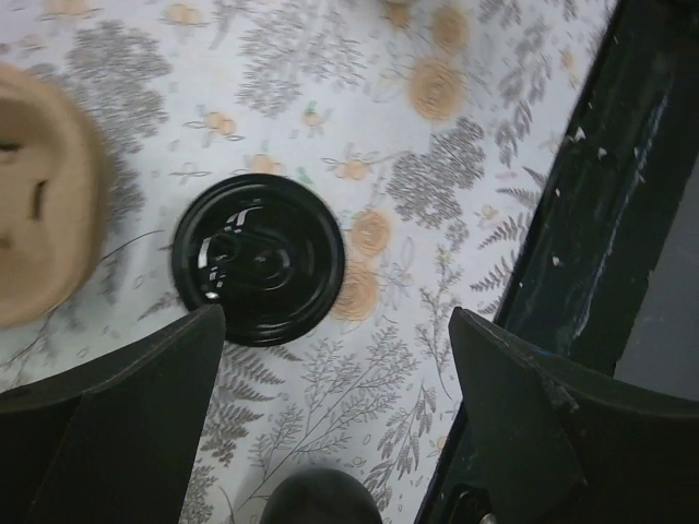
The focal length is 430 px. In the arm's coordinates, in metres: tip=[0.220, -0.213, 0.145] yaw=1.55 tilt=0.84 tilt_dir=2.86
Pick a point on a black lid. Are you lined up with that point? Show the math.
Black lid: pixel (258, 251)
Spot straight below the gripper: (292, 285)
Gap right in the picture ~ -0.018 m
Gap up in the picture ~ 0.019 m
Picture right, in the arm's axes = (cos(yaw), sin(yaw)) = (cos(1.55), sin(1.55)) = (0.021, 1.000)
Picture up, in the arm's axes = (-sin(yaw), cos(yaw)) = (-1.000, 0.021)
Move = gap right * picture right + gap up * picture up = -0.018 * (0.021, 1.000) + 0.019 * (-1.000, 0.021) = (-0.019, -0.018) m
New position = tip + move = (0.220, -0.213) + (-0.019, -0.018) = (0.201, -0.231) m
Length of the move = sqrt((-0.019)**2 + (-0.018)**2) = 0.026 m
Lined up (within 0.02 m)? 0.026 >= 0.02, so no
